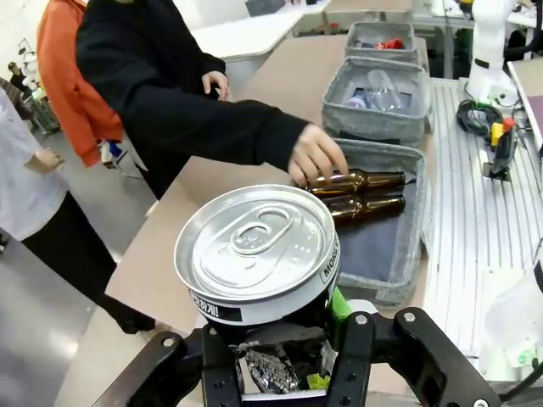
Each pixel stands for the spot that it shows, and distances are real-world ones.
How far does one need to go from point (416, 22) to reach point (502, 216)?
1.69 m

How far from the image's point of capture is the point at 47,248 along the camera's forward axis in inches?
32.37

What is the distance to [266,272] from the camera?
97 mm

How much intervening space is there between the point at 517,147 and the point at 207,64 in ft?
3.23

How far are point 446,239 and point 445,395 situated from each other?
64.8cm

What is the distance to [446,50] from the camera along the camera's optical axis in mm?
1691

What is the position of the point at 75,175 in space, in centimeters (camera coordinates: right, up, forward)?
(-196.4, 32.2, 261.5)

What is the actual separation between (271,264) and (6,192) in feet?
3.10

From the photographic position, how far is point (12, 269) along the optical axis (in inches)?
79.17

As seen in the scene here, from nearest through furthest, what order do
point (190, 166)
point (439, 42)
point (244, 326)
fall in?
point (244, 326) < point (190, 166) < point (439, 42)

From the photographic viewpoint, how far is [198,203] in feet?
2.19

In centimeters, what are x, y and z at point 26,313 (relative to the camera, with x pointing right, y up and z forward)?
(-181.2, -77.5, 164.7)

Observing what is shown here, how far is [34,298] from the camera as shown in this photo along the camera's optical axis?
68.14 inches

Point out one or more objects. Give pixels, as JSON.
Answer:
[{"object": "red can", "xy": [390, 43]}]

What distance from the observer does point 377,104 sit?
2.299ft

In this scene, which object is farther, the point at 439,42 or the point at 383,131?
the point at 439,42

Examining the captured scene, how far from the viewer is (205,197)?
0.67 metres

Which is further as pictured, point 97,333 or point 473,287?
point 97,333
